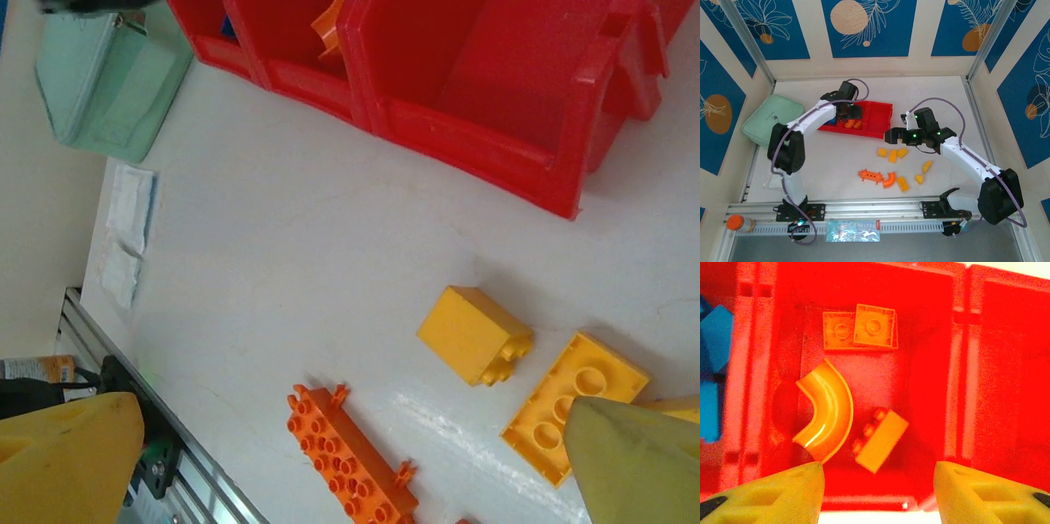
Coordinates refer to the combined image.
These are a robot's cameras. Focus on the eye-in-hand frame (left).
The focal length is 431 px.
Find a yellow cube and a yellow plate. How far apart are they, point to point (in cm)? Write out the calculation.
Yellow cube: pixel (473, 333), depth ≈ 20.0 cm
Yellow plate: pixel (564, 382), depth ≈ 19.3 cm
Difference across the image ≈ 4.5 cm
Depth difference = 20.0 - 19.3 = 0.7 cm
Distance = √(difference across the image² + depth difference²) = √(4.5² + 0.7²) = 4.6 cm
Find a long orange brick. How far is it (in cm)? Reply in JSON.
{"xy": [352, 464], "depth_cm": 25.4}
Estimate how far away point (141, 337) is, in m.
0.497
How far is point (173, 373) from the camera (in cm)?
44.3
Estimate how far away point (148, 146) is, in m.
0.517
